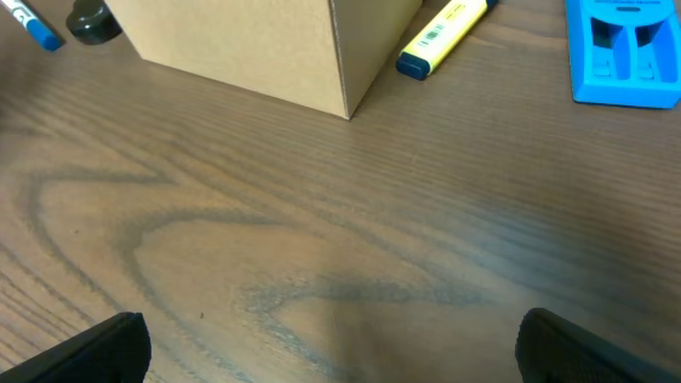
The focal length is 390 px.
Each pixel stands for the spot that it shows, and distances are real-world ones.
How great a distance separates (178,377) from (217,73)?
0.649ft

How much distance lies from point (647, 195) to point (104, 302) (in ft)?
0.96

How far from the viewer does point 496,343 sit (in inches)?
6.94

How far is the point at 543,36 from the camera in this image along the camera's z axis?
0.909 feet

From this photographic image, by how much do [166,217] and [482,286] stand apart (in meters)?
0.18

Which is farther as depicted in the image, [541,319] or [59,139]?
[59,139]

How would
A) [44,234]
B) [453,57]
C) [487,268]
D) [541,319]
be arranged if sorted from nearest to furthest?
[541,319], [487,268], [44,234], [453,57]

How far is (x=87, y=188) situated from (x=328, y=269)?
0.17 meters

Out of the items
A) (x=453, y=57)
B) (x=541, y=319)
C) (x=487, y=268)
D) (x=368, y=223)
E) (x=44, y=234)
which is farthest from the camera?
(x=453, y=57)

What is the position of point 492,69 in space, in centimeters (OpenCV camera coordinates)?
(10.2, -8.2, 26.7)

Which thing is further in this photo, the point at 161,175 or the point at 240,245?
the point at 161,175

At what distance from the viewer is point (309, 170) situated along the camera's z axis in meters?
0.24

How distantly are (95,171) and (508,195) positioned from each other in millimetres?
261

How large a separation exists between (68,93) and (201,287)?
218 millimetres

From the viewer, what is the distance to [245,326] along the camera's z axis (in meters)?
0.19

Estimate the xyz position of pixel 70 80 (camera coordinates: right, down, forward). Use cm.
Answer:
(-22.1, -9.1, 31.4)

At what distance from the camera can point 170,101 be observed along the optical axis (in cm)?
28.7

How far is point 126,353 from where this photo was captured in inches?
3.36

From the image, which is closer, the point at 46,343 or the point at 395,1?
the point at 46,343

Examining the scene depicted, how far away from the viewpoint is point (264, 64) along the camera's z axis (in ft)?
0.80

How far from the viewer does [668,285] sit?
181mm

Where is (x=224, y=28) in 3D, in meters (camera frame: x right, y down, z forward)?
(-0.069, -0.096, 0.231)

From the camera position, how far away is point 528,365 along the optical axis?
0.297 feet
